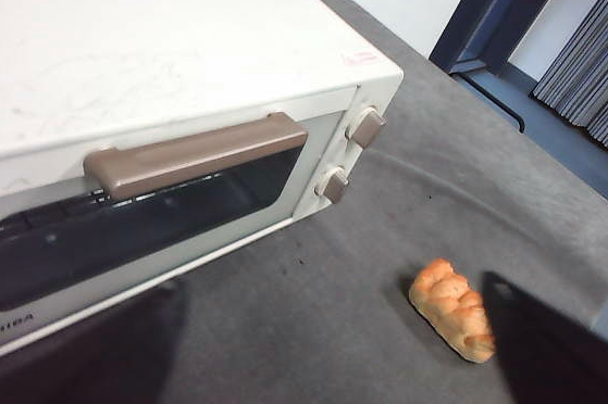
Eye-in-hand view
### Which side edge of the frame is the handle farthest from: left or right? Answer in JSON.
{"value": "right"}

### Going by the picture, should the handle be shifted left or right to make it more off-centre? Answer in JSON.
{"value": "left"}

